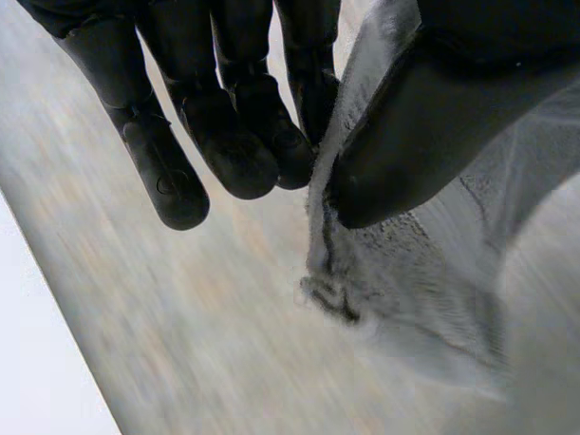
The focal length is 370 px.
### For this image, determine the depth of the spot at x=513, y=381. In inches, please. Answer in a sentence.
The spot at x=513, y=381 appears at a camera distance of 18.1 inches.

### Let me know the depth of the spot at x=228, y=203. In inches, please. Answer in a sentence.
The z-distance from the camera to the spot at x=228, y=203 is 20.4 inches.

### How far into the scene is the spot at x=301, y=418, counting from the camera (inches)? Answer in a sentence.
The spot at x=301, y=418 is at a depth of 18.0 inches.

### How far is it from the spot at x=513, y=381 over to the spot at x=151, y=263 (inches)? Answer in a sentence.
The spot at x=513, y=381 and the spot at x=151, y=263 are 19.4 inches apart.

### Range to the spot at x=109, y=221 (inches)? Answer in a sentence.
From where the picture was taken, the spot at x=109, y=221 is about 20.5 inches away.

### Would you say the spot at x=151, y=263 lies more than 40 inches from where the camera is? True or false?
False

